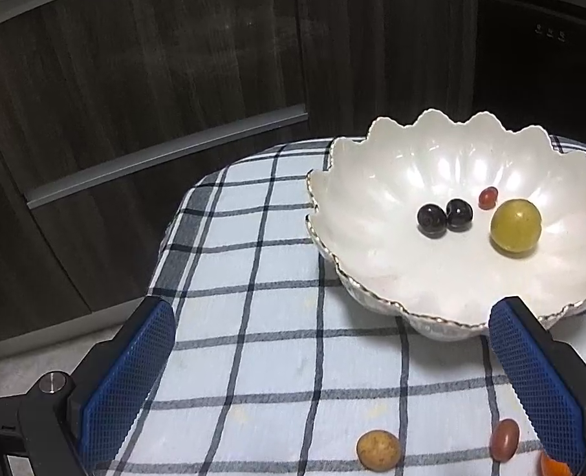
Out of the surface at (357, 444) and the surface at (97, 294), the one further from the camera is the surface at (97, 294).
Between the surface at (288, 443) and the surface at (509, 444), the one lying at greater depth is the surface at (288, 443).
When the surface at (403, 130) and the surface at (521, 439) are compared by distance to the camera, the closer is the surface at (521, 439).
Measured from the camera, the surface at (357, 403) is 25.6 cm away.
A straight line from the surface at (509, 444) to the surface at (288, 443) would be 14.1 cm long.
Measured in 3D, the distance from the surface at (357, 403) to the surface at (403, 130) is 28.9 cm.
